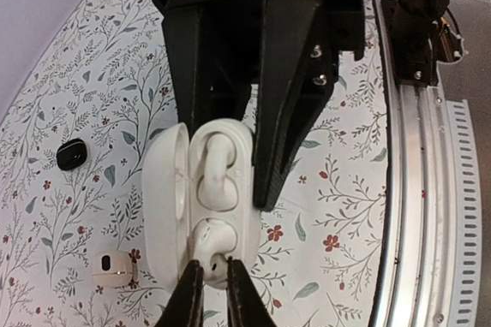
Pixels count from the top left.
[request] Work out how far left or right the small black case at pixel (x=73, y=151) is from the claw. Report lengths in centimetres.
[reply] left: 21.1 cm
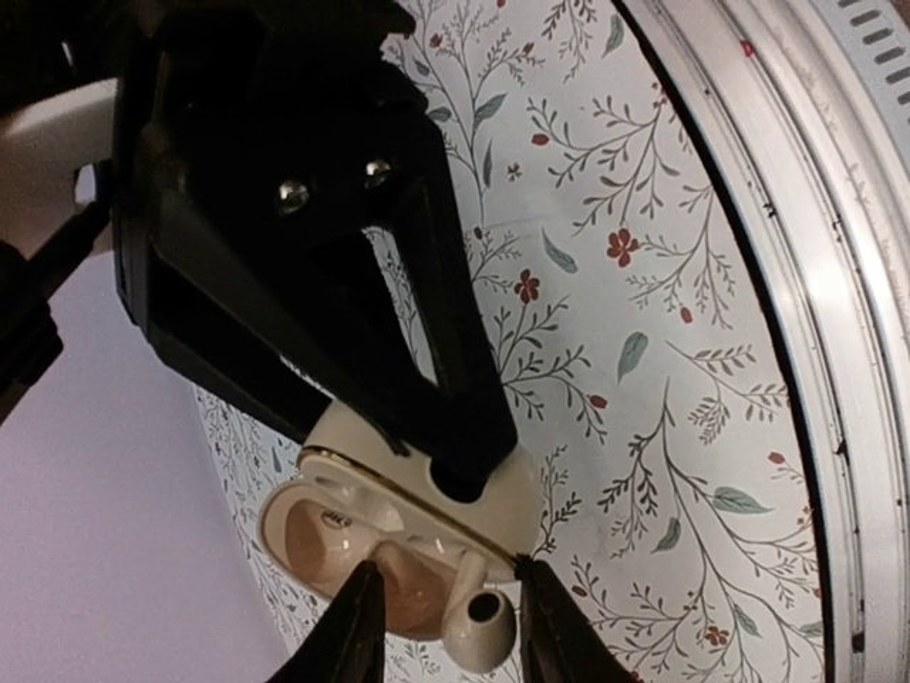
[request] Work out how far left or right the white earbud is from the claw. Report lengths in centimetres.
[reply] right: 0.5 cm
